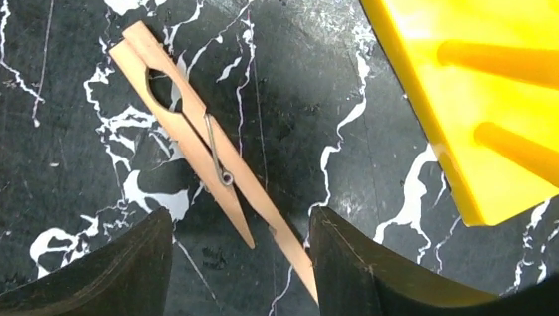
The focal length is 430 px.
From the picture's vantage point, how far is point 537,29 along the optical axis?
0.484 ft

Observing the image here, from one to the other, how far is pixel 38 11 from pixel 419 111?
144mm

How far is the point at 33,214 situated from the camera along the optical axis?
0.17m

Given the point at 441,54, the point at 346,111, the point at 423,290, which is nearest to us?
the point at 423,290

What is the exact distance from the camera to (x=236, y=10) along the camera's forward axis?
0.506 ft

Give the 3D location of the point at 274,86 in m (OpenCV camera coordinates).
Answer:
(-0.002, -0.027, 0.163)

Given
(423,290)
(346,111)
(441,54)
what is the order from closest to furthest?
(423,290)
(441,54)
(346,111)

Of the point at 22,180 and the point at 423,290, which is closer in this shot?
the point at 423,290

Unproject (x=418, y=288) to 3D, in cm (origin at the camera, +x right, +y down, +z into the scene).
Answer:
(2.3, 2.2, 7.5)

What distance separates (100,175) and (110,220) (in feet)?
0.07

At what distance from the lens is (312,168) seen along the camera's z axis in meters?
0.17

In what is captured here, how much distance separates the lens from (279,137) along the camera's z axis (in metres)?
0.17

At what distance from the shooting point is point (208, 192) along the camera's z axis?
17.4cm

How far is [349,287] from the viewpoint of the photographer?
91 mm

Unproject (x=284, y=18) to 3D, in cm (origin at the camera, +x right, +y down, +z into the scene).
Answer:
(0.2, -5.0, 15.6)

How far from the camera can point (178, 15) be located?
0.15 m

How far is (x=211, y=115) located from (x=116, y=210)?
0.188 feet

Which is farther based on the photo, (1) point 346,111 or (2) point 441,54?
(1) point 346,111

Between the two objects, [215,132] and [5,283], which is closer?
[215,132]

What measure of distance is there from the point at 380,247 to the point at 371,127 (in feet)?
0.25

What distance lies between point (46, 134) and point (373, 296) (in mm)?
143

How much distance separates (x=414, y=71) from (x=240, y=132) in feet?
0.22

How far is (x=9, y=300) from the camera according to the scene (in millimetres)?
70
